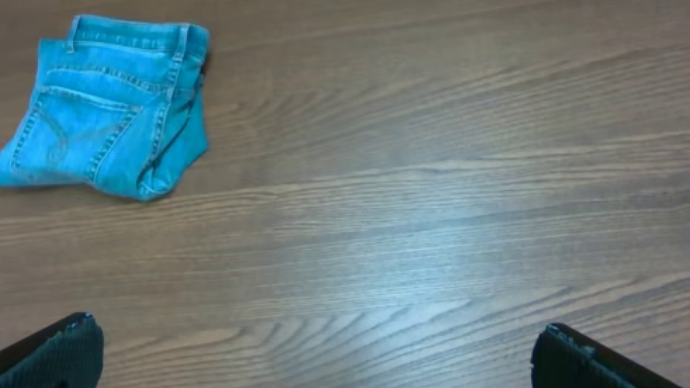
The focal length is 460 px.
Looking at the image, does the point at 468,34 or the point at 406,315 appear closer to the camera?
the point at 406,315

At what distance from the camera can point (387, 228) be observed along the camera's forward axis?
1.753 feet

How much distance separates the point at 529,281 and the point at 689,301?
165 millimetres

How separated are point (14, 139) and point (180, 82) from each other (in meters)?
0.215

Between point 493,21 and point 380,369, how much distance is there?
473 millimetres

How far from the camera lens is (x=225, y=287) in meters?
0.515

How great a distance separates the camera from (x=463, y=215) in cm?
53.7

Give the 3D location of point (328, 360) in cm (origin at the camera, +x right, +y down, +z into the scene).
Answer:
(-1.9, 17.6, 48.9)

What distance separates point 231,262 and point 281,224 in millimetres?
73

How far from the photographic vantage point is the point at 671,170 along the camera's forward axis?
55.1 cm

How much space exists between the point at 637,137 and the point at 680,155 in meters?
0.051

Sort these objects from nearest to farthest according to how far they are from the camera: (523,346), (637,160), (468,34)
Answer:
(523,346) < (637,160) < (468,34)

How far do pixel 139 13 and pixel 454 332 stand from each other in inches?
23.95

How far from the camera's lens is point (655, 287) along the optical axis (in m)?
0.508

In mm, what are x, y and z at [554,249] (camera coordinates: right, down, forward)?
(233, 62, 522)

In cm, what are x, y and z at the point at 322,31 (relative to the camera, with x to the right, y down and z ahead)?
(-3.2, -22.7, 62.8)

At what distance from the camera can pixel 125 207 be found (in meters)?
0.548

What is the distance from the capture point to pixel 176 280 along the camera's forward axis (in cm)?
51.8

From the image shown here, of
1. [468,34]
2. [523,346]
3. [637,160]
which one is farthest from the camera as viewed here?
[468,34]

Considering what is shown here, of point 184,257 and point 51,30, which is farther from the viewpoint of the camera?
point 51,30

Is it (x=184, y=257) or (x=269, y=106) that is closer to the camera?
(x=184, y=257)

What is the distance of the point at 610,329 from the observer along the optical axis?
49.4 centimetres

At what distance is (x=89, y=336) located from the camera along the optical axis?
0.296 feet
